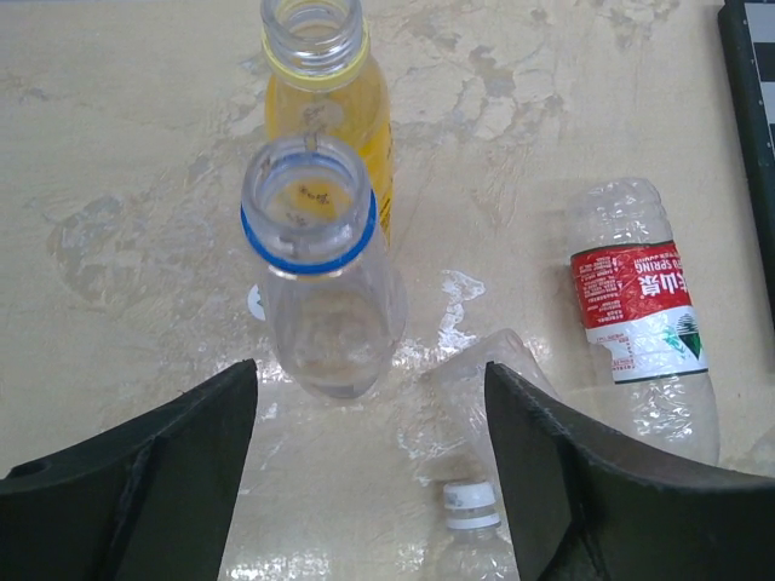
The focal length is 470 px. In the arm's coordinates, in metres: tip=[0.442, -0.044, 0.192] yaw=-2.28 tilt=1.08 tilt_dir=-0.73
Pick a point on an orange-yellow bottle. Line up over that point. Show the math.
Orange-yellow bottle: at (327, 87)
Spot straight below the gripper: (369, 391)
Offset right in the image ~ -0.013 m
Offset up in the image ~ 0.078 m
Image right, in the arm's axes = (cos(yaw), sin(yaw)) = (cos(-2.28), sin(-2.28)) = (-0.651, -0.759)
Image up, in the arm's axes = (-sin(yaw), cos(yaw)) = (0.759, -0.651)
Move = offset right * image right + offset up * image up = -0.013 * (-0.651, -0.759) + 0.078 * (0.759, -0.651) = (0.068, -0.041) m
Goal = tip + move = (0.442, -0.044) + (0.068, -0.041) = (0.510, -0.085) m
Distance to move = sqrt(0.068**2 + (-0.041)**2) = 0.079 m
Already lined up (within 0.02 m)? 0.079 >= 0.02, so no
